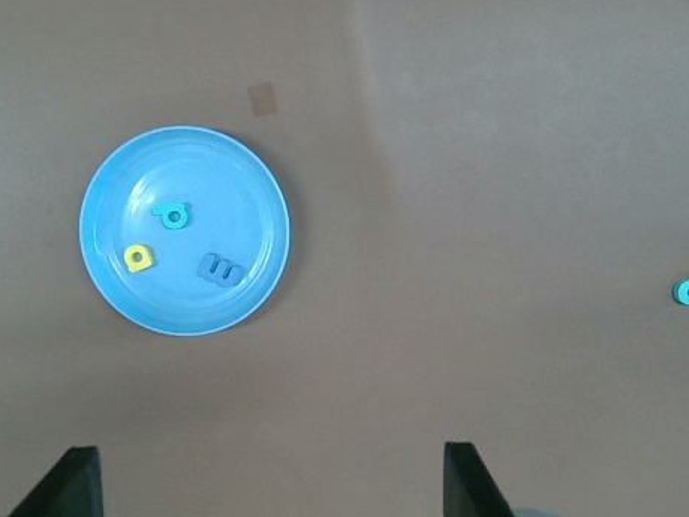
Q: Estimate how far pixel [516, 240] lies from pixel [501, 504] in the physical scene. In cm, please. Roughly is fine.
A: Approx. 48 centimetres.
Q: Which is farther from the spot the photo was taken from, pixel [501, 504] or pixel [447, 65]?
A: Pixel [447, 65].
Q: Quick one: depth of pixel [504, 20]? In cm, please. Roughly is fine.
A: Approx. 55 centimetres.
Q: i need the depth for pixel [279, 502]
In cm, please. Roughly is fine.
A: Approx. 60 centimetres.
